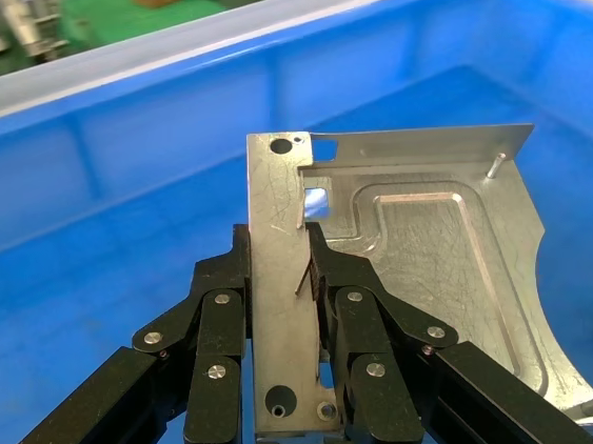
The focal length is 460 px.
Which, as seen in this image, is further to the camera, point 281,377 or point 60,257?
point 60,257

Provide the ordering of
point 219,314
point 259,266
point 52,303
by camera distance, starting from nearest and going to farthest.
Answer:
point 219,314 < point 259,266 < point 52,303

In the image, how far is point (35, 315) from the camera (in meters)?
0.247

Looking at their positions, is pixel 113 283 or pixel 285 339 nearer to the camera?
pixel 285 339

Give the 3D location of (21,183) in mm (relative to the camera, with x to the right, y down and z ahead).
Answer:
(-163, -23, 255)

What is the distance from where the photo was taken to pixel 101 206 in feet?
0.982

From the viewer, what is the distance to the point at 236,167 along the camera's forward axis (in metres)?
0.335

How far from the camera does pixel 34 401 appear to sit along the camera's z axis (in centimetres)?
21.4

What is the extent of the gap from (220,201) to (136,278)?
0.080m

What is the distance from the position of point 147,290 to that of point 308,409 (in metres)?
0.160

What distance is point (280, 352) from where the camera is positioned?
140 millimetres

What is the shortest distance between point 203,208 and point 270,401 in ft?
0.638

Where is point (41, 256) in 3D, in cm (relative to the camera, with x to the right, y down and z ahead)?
(-16.2, 2.2, 27.4)

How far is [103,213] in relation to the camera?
300 millimetres

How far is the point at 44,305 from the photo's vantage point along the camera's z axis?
0.824 feet

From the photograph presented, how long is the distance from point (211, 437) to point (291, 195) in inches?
4.24

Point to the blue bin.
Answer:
(7, 182)

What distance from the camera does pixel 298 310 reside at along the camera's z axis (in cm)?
14.9
